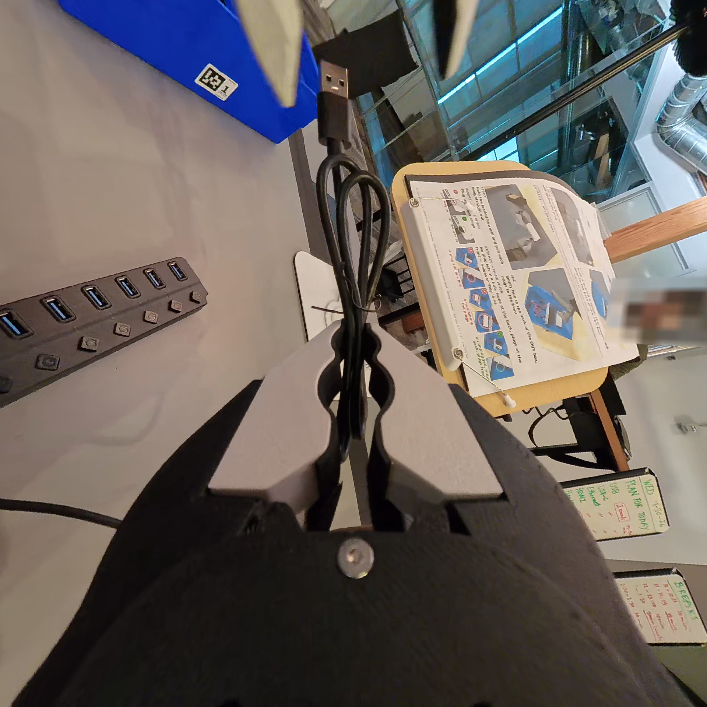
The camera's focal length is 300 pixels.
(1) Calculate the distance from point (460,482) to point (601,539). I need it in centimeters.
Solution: 153.1 centimeters
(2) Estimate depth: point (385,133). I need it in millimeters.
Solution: 4445 millimeters
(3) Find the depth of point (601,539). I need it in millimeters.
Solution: 1108 millimeters
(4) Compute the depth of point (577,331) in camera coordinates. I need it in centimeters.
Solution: 37.9 centimeters
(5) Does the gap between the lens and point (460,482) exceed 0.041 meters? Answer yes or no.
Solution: Yes
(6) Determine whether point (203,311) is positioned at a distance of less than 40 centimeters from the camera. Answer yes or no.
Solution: Yes
